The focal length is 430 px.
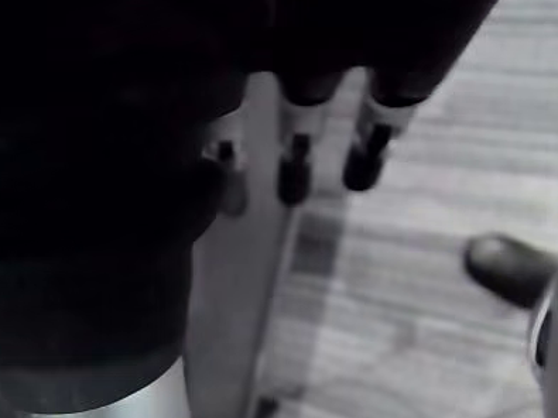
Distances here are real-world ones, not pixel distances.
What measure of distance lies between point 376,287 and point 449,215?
13.0cm

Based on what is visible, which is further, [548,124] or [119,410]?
[548,124]

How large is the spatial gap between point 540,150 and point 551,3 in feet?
0.596

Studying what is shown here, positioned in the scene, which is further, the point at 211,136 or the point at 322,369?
the point at 322,369

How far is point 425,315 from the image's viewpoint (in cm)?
54.9

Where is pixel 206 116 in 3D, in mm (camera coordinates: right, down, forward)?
(-10, -13, 61)

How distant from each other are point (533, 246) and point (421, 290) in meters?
0.137

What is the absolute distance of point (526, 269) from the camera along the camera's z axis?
51.8cm

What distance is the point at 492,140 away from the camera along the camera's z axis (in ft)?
1.835

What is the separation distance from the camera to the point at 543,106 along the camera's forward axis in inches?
21.59

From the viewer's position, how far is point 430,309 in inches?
21.60

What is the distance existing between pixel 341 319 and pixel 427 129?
276 mm

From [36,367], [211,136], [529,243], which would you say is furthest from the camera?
[529,243]

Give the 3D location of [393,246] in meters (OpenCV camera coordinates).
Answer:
(0.151, 0.050, 0.573)

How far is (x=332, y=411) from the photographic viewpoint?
22.15 inches

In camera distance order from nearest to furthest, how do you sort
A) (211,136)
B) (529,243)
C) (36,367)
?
(36,367) → (211,136) → (529,243)

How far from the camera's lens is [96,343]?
0.059 m

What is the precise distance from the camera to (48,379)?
59 mm

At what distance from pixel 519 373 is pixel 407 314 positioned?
14.0cm

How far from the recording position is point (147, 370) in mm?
65

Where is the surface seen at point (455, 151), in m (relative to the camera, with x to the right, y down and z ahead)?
(0.225, -0.071, 0.570)

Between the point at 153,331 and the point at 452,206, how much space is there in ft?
1.811

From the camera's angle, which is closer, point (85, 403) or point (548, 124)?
point (85, 403)
